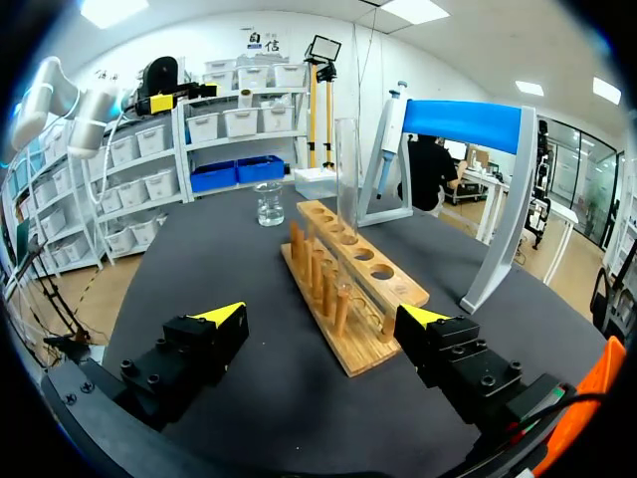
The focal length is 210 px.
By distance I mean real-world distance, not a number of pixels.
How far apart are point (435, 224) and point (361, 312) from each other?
335 millimetres

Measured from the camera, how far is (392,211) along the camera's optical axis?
0.483 metres

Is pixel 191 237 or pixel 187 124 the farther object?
pixel 187 124

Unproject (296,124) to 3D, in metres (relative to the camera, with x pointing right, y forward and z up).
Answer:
(-0.282, 2.011, 1.138)

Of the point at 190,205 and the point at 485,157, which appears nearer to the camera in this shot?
the point at 190,205

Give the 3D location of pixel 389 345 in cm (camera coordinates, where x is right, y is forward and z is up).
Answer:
(6.6, 17.7, -11.0)

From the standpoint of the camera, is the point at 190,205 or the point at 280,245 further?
the point at 190,205

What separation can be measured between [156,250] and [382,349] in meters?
0.462

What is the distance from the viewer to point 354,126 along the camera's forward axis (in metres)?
0.165

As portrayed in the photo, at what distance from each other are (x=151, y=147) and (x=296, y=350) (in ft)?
6.526

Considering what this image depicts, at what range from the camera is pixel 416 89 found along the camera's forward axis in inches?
97.67

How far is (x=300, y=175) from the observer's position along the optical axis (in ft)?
2.000

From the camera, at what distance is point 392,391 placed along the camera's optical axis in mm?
142

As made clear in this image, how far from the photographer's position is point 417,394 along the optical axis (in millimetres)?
134

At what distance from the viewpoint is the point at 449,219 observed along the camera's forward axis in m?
2.324

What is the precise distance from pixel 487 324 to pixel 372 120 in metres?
2.833

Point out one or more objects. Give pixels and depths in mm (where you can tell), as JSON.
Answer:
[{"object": "small glass beaker", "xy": [267, 204]}, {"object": "wooden rack", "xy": [350, 284]}, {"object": "clear test tube", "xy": [345, 169]}, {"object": "pipette", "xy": [390, 130], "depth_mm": 317}]

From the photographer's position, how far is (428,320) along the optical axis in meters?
0.083
